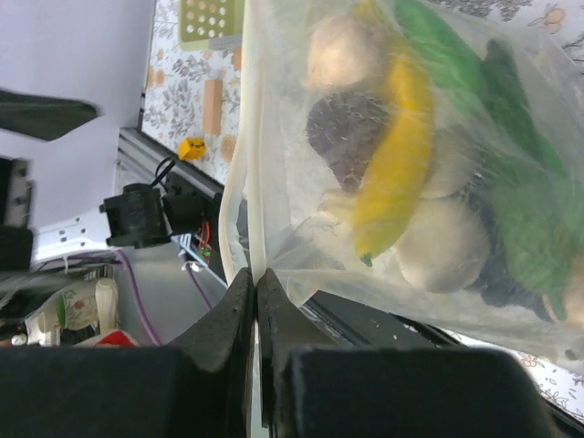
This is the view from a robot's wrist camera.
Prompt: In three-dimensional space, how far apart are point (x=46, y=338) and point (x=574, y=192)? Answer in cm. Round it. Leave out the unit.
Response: 103

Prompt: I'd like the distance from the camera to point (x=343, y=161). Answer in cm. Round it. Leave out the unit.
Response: 24

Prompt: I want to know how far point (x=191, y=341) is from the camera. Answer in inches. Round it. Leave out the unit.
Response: 3

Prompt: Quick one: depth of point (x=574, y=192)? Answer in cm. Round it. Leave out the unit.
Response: 28

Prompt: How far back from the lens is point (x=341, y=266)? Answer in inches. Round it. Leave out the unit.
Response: 8

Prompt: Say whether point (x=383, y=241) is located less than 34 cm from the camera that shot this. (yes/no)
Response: Yes

